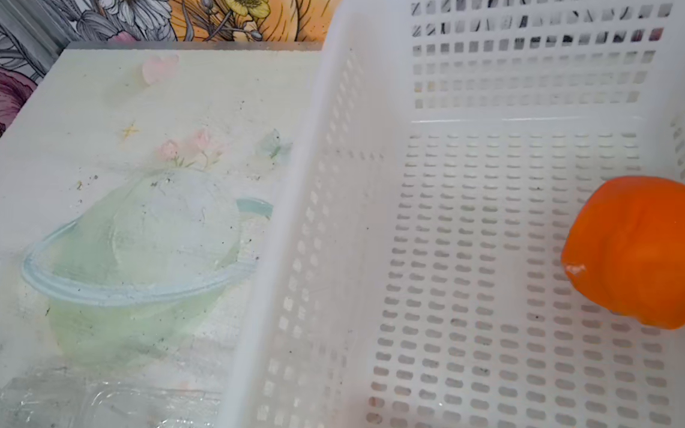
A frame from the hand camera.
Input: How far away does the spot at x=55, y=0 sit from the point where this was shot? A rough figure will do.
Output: 565 mm
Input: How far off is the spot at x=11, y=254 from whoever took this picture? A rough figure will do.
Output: 405 mm
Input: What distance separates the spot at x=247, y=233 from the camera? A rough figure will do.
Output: 354 mm
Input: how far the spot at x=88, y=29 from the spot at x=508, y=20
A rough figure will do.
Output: 564 mm
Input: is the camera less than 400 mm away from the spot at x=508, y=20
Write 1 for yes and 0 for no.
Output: 1
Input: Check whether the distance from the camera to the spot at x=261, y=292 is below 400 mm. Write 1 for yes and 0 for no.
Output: 1
